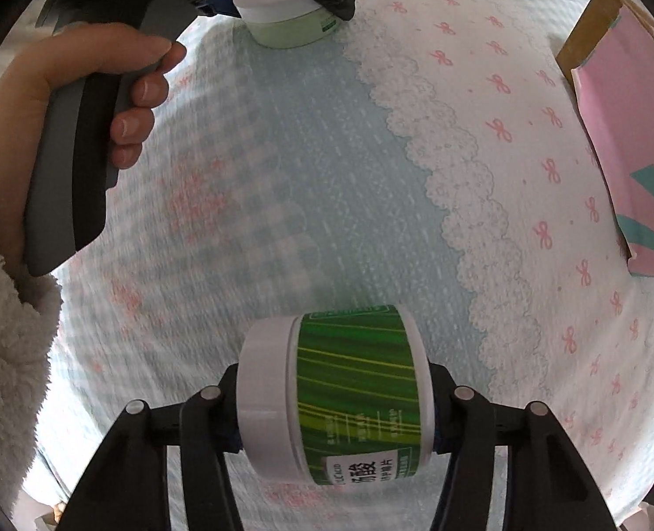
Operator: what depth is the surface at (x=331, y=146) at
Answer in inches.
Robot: 5.2
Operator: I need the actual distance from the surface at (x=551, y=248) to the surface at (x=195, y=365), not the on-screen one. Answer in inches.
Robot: 8.5
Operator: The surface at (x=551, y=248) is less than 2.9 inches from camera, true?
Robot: no
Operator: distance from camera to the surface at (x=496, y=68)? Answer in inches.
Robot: 4.6
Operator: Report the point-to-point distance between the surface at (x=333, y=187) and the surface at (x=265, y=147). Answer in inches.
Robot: 1.8
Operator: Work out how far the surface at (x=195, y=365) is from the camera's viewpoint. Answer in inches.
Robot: 5.4
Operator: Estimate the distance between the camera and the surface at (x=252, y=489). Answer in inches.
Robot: 5.0
